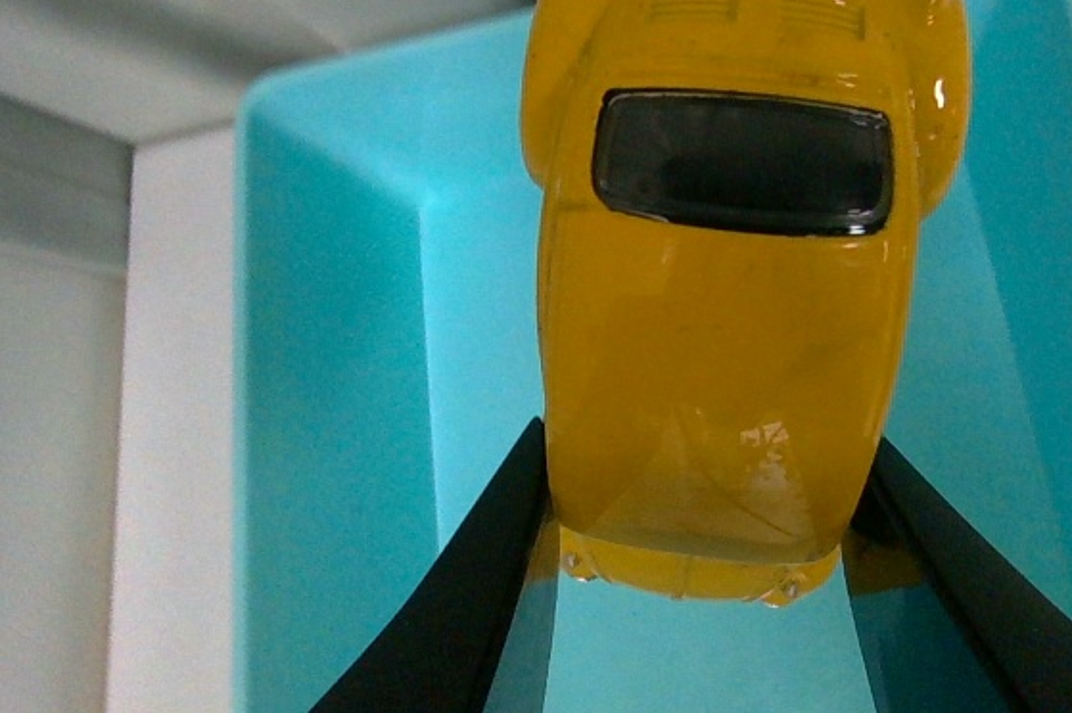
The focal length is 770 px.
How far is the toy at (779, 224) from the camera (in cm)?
7.0
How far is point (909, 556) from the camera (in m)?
0.071
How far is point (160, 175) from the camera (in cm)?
37.3
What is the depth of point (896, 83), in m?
0.070
